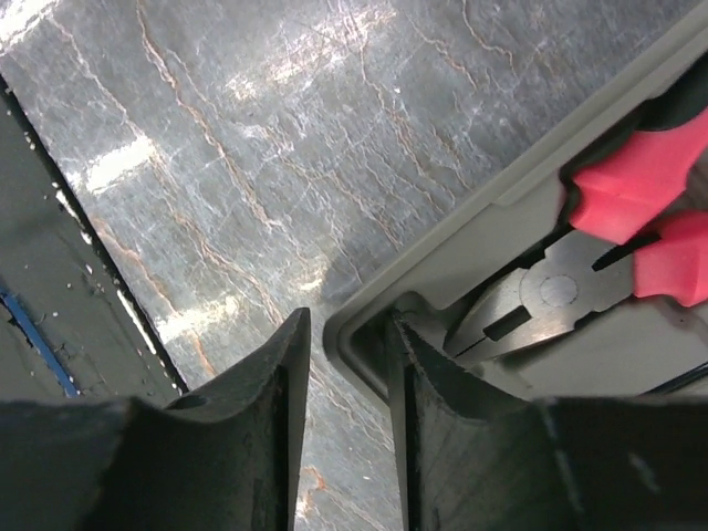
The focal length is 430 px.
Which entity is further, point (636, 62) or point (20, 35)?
point (20, 35)

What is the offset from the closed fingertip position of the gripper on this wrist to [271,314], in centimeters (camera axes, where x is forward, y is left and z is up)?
(2.0, 2.9, -0.1)

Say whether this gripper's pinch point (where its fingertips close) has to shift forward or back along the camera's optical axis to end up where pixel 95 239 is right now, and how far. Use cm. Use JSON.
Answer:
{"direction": "forward", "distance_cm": 2.9}

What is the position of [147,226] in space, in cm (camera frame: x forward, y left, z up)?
(16.9, 8.0, 1.6)

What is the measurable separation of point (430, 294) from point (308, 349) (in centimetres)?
4.6

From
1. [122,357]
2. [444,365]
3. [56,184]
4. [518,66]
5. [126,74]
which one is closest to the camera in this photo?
[444,365]

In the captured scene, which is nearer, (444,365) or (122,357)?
(444,365)

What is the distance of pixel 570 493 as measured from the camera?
0.031 metres

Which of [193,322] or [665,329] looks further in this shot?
[193,322]

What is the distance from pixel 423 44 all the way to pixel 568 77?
4.1 cm

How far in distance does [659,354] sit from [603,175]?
0.190 feet

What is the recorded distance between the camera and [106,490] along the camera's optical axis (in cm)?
3.0

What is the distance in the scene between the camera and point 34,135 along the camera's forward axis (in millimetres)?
167

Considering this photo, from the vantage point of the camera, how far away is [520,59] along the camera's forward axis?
11.9 cm

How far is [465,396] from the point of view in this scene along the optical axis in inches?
2.98

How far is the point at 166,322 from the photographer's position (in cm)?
18.5

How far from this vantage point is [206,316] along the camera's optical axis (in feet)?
0.585

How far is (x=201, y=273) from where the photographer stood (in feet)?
0.562

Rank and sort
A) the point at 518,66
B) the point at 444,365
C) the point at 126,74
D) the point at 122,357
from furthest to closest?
the point at 122,357, the point at 126,74, the point at 518,66, the point at 444,365

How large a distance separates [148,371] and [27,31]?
140mm

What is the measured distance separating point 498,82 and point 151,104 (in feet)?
0.379

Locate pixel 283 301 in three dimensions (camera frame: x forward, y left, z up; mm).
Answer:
(166, 26, -13)

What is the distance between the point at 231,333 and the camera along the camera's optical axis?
0.178 metres

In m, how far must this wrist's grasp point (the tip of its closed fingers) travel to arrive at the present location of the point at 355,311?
0.009

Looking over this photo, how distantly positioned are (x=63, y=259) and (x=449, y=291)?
16.2cm

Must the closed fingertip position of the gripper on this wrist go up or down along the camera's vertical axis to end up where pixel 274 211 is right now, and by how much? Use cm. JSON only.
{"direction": "up", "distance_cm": 3.7}

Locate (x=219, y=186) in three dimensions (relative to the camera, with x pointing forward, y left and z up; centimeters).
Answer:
(15.5, 4.8, 2.9)
